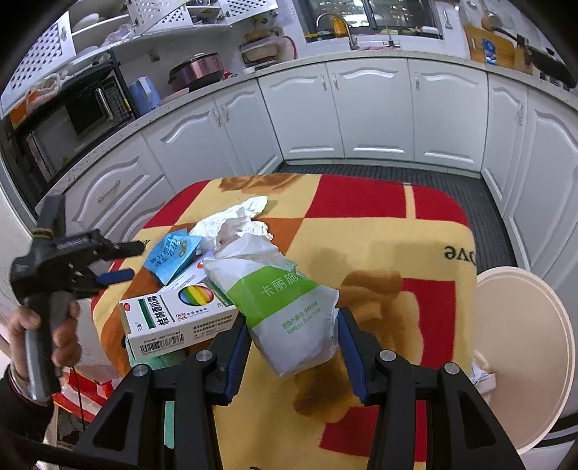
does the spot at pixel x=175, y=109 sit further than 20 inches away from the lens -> Yes.
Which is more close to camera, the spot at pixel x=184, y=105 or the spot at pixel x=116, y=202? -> spot at pixel x=116, y=202
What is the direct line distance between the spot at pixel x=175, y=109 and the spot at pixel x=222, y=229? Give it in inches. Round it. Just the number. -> 32
